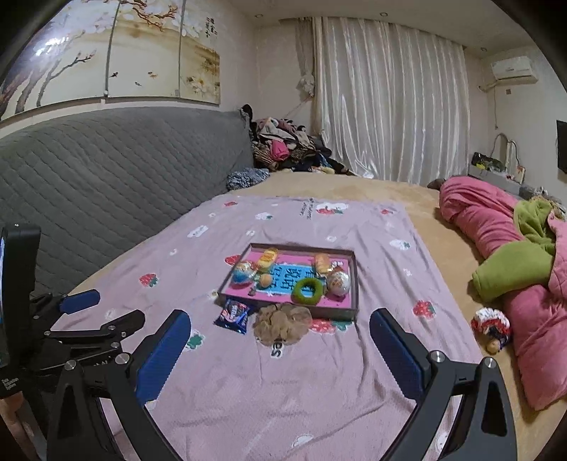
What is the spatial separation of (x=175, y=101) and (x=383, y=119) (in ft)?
7.46

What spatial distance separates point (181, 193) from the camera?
3.331ft

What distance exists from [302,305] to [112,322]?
1.138 feet

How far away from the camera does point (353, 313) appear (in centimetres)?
40.7

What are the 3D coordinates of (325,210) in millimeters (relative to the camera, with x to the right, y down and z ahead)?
(190, -161, 923)

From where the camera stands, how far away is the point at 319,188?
129.9 centimetres

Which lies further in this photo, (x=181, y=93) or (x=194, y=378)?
(x=181, y=93)

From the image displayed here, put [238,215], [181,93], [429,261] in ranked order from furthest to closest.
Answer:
[181,93] > [238,215] > [429,261]

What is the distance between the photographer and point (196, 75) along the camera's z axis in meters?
1.18

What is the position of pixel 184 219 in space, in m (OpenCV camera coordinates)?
(-0.410, -0.120, 0.854)

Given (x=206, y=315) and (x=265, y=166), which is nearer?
(x=206, y=315)

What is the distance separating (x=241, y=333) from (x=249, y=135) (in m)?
1.84

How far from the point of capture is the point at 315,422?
22.9 cm

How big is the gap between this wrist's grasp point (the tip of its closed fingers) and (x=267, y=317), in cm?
27.5

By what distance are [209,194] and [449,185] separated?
4.303 feet

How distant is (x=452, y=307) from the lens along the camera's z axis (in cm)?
39.3

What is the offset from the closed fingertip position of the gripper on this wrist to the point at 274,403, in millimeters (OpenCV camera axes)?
(-12, 189, 130)

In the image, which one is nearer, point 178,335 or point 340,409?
point 178,335

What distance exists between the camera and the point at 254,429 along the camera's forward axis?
219 mm

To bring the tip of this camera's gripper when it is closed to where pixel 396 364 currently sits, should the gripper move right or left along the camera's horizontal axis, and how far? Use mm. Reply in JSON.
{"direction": "right", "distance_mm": 50}

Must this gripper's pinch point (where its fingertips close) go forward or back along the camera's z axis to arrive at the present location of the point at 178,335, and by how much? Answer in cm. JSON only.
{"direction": "back", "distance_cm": 3.4}

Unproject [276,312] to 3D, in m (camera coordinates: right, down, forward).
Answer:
(-0.010, 0.117, 0.382)

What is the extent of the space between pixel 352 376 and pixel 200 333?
0.959 feet

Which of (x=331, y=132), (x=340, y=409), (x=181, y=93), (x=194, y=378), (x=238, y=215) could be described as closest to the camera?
(x=340, y=409)

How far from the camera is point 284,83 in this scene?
7.434 feet

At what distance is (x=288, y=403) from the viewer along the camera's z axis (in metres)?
0.26

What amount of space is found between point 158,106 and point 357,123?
7.136 feet
